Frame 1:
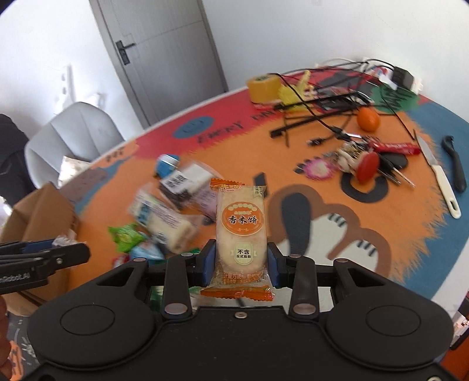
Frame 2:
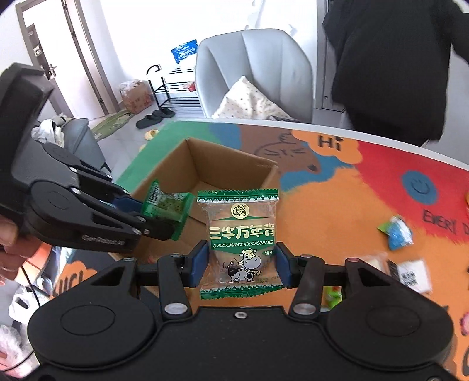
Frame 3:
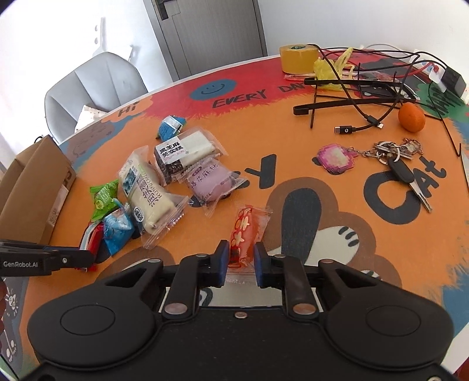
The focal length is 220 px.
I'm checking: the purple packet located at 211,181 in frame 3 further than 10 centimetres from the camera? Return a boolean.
true
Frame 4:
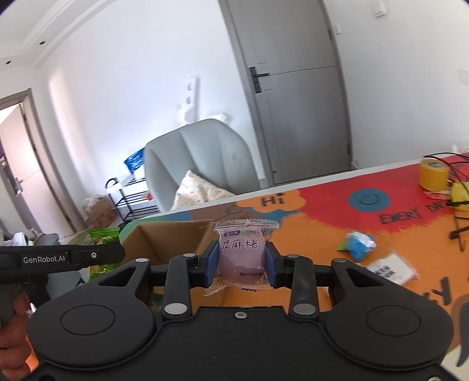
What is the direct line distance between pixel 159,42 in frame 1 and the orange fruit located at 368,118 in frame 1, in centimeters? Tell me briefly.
Estimated: 187.0 centimetres.
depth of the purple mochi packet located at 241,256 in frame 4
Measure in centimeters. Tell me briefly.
It's roughly 12.8 centimetres from the lens.
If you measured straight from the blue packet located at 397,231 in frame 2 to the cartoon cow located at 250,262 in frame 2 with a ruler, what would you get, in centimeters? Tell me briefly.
About 27.2 centimetres, straight-line.
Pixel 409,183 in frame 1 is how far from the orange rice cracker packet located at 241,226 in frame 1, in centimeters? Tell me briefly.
Straight line: 23.6 centimetres.
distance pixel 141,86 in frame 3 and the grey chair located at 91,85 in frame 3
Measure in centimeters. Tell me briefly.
Somewhere around 25.7 centimetres.
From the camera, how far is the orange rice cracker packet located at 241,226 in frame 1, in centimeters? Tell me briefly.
I'd estimate 14.2 centimetres.
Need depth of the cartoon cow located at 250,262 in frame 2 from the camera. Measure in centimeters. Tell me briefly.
It's roughly 13.3 centimetres from the lens.
